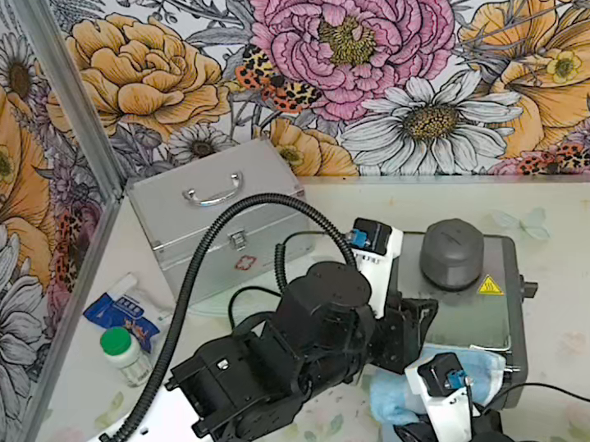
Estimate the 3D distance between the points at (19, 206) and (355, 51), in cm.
58.8
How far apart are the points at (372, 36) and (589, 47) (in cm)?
36.5
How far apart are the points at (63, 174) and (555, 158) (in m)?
0.919
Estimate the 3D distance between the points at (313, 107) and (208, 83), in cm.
18.9
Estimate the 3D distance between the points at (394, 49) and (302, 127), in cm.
24.1
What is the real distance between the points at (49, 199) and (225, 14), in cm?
42.9
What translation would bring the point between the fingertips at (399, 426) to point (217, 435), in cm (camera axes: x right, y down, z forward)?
-14.0, -5.0, -18.9
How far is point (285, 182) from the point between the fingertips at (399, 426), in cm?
49.6
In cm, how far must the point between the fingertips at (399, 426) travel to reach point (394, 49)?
65.0
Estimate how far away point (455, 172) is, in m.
1.276
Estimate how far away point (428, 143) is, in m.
1.218
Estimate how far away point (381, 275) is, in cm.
60.3
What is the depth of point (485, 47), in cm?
104.5
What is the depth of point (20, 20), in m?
0.960
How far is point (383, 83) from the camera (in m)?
1.104
